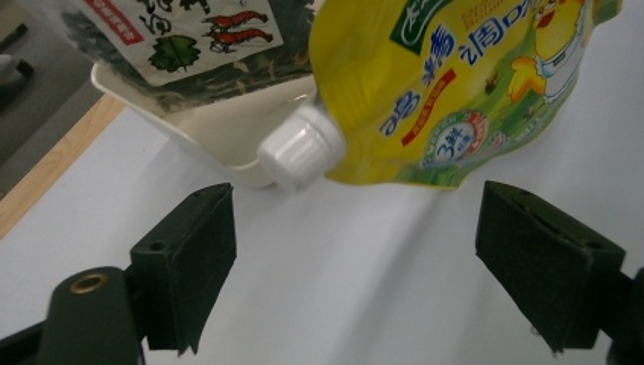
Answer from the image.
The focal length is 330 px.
1. Imagine showing someone this image flipped left-to-right; which object would they see farther left, the cap near (299,148) or the pouch?
1: the pouch
2: the cap
1
2. If the picture were mirrored top-to-bottom, would the cap near (299,148) then sit nearer the top edge than the pouch?
1: no
2: yes
2
3. If the robot shifts sideways to the camera's right, does it go away from or toward the pouch?
1: away from
2: toward
2
